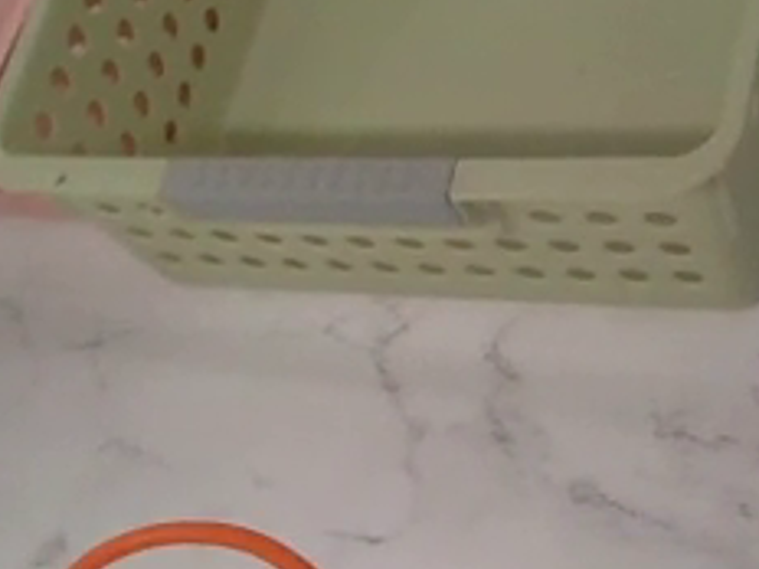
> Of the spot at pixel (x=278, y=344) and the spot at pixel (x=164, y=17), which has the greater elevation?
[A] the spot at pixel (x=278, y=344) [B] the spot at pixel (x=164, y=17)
B
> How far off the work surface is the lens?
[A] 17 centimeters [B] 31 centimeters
B
